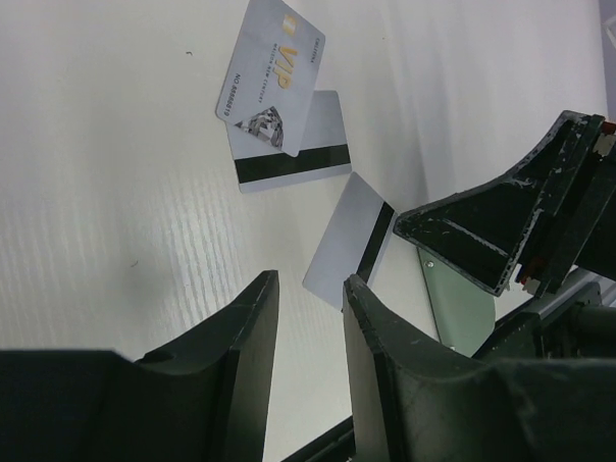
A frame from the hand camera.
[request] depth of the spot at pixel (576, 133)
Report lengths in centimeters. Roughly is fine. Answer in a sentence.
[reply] In camera coordinates, the spot at pixel (576, 133) has a depth of 18 cm.
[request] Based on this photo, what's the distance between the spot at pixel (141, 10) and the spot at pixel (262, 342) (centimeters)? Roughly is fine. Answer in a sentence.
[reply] Taking depth into account, the spot at pixel (141, 10) and the spot at pixel (262, 342) are 17 cm apart.
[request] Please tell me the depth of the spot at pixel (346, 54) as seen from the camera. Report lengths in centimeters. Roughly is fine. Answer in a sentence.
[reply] Along the camera's viewing axis, the spot at pixel (346, 54) is 26 cm out.
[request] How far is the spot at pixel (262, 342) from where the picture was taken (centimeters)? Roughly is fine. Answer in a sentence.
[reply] From the lens, the spot at pixel (262, 342) is about 10 cm away.
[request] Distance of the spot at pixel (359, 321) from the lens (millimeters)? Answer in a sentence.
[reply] The spot at pixel (359, 321) has a depth from the camera of 97 mm.
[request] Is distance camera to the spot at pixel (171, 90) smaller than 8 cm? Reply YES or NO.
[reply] NO.
